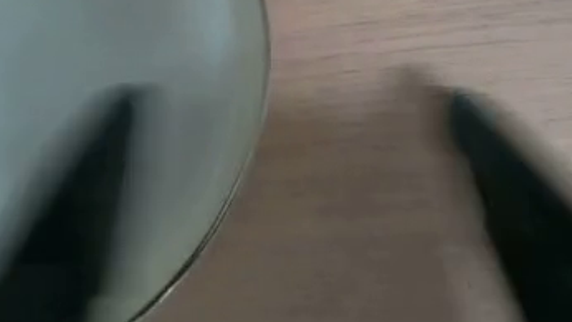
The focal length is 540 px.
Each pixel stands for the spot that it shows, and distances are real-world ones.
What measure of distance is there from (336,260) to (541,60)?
0.074 metres

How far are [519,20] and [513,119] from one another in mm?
28

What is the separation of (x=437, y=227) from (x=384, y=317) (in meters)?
0.026

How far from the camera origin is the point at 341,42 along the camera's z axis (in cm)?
15.0

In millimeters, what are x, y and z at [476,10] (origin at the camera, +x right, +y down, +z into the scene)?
(52, -41, 147)

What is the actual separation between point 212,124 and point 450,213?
0.065 metres

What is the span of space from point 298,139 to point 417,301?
5.0 centimetres

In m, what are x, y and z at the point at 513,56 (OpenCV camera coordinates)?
(0.060, -0.028, 0.144)

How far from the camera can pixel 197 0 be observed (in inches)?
5.89

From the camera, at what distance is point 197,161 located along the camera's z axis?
0.147m

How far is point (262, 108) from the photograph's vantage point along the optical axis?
13.7 centimetres

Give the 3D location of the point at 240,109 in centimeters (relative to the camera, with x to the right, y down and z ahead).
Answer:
(-1.2, -1.4, 14.2)

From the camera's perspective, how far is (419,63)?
147 mm

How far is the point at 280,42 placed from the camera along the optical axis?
152mm

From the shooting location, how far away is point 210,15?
0.486 feet

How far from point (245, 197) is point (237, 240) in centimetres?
1.1

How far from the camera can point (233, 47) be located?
0.145m

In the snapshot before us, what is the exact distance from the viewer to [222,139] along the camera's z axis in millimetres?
144
